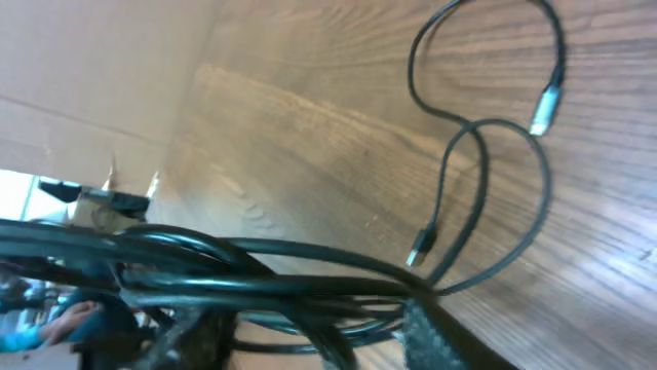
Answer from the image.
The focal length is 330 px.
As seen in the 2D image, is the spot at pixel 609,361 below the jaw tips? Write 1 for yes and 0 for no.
1
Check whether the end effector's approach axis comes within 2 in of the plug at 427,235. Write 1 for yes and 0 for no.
0
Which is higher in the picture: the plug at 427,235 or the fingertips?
the plug at 427,235
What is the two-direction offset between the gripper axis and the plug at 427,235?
right 3.1 in, down 3.0 in
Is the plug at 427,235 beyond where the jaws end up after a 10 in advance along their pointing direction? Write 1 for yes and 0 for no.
0
